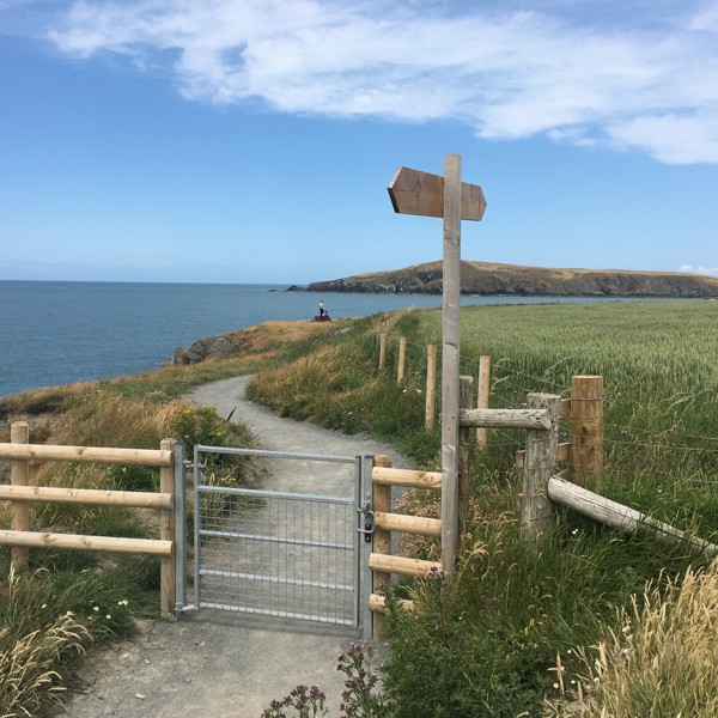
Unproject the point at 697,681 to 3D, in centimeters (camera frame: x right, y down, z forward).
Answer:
(151, 144, 324)

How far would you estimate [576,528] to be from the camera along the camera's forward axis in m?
5.33

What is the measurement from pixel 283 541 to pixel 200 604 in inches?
38.0

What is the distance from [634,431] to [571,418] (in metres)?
1.85

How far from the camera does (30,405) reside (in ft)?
68.3

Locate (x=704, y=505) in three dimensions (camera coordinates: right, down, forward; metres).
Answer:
(2.55, 1.08, 5.35)

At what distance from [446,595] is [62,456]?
11.4 ft

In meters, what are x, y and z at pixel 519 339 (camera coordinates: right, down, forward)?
(3.67, -0.45, 16.48)

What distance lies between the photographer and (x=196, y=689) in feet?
16.4

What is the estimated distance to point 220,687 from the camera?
5.03 meters

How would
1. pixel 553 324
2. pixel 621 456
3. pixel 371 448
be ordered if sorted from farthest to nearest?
pixel 553 324 > pixel 371 448 > pixel 621 456

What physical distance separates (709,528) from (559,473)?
111 cm

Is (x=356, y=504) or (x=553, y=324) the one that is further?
(x=553, y=324)

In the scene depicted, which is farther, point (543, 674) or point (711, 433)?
point (711, 433)

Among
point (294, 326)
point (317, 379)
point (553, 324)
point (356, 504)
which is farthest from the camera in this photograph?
point (294, 326)

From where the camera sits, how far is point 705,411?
26.9 feet

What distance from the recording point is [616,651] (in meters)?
3.69

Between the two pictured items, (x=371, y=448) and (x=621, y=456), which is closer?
(x=621, y=456)

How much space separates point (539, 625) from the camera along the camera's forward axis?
450 centimetres

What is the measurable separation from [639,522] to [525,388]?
6.81 m

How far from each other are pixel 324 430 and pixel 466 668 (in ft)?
35.6

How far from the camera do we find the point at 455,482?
17.4ft

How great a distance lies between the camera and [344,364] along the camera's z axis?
18.0m
